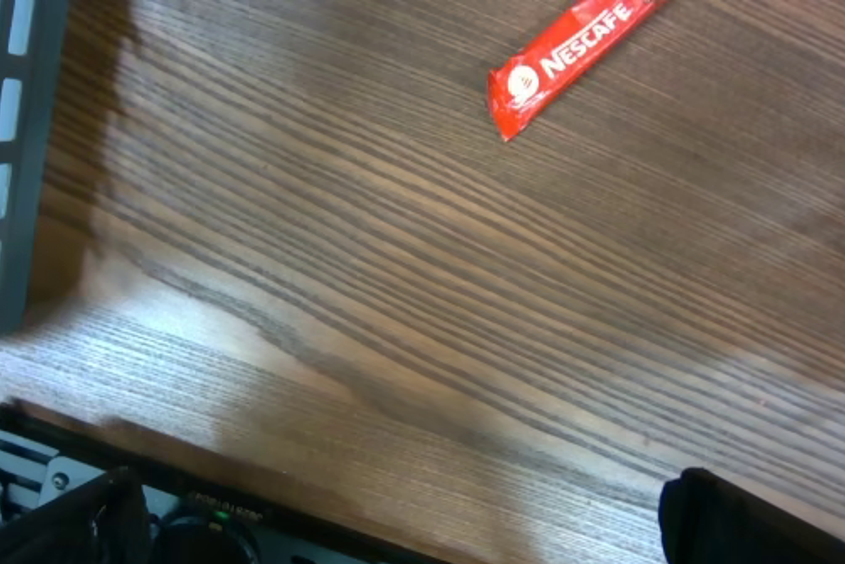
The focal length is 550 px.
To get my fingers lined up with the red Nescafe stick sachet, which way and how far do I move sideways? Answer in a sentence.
In the left-right direction, the red Nescafe stick sachet is displaced from the claw by 9.0 centimetres to the right.

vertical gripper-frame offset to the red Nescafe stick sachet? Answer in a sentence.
Looking through the wrist camera, the vertical separation between the gripper's forward line and the red Nescafe stick sachet is 7.6 centimetres up.

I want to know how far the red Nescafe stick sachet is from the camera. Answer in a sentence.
The red Nescafe stick sachet is at a depth of 26.1 centimetres.

